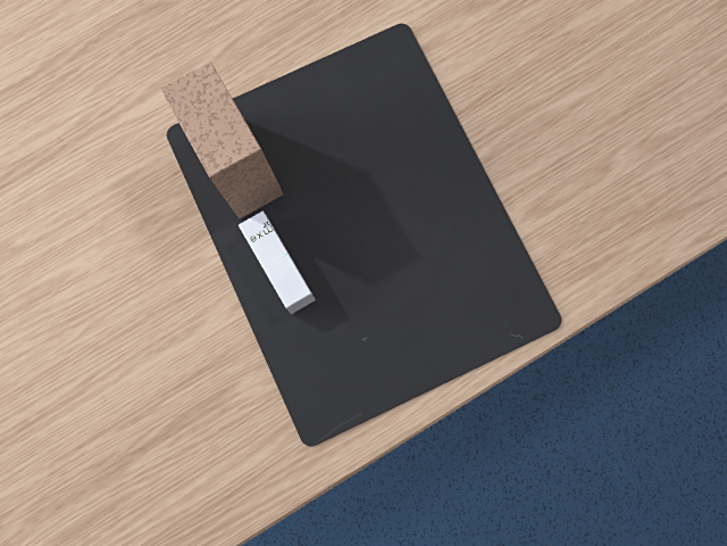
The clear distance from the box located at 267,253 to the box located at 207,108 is 1.4 cm.
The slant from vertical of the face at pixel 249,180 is 0 deg.
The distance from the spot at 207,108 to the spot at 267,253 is 13.6 cm.
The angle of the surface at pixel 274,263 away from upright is 90 deg.
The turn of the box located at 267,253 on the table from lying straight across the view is 60 deg.
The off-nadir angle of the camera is 13 deg.
